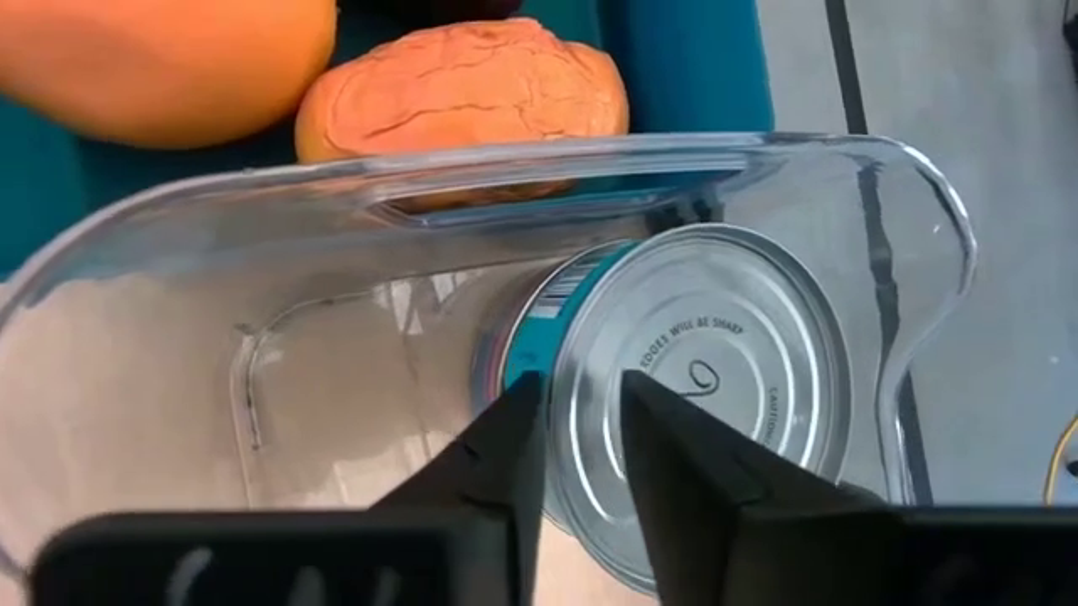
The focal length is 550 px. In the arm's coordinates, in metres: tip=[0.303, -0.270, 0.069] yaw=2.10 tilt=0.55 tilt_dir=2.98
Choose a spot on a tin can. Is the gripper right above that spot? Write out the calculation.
Tin can: at (708, 388)
Going straight down, the gripper lands at: (589, 391)
Error right in the picture ~ 0.028 m
Error up in the picture ~ 0.000 m
Picture right, in the arm's axes = (cos(yaw), sin(yaw)) = (cos(2.10), sin(2.10)) = (-0.505, 0.863)
Picture up, in the arm's axes = (-sin(yaw), cos(yaw)) = (-0.863, -0.505)
Move = error right * picture right + error up * picture up = 0.028 * (-0.505, 0.863) + 0.000 * (-0.863, -0.505) = (-0.014, 0.024) m
New position = tip + move = (0.303, -0.270) + (-0.014, 0.024) = (0.289, -0.246) m
Length of the move = sqrt((-0.014)**2 + 0.024**2) = 0.028 m
Lined up (within 0.02 m)? 0.028 >= 0.02, so no
